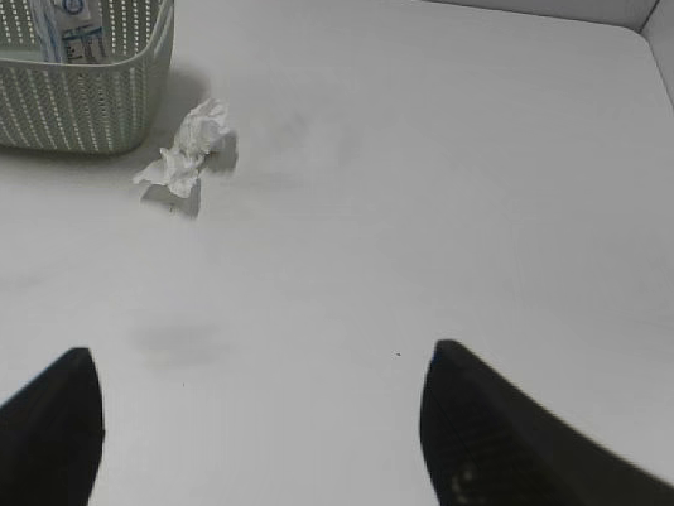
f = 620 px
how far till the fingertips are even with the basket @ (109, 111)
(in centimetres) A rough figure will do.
34 cm.

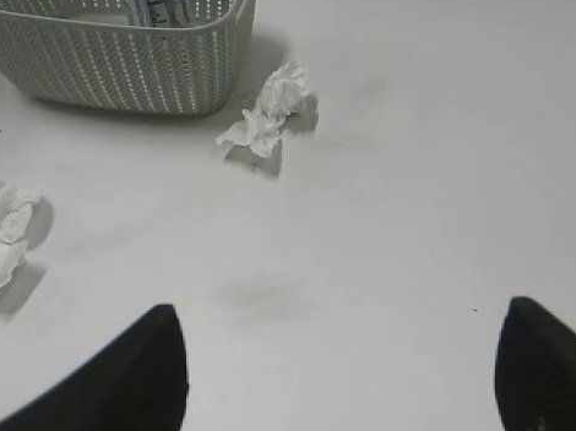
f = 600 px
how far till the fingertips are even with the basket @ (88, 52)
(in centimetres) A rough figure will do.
32 cm.

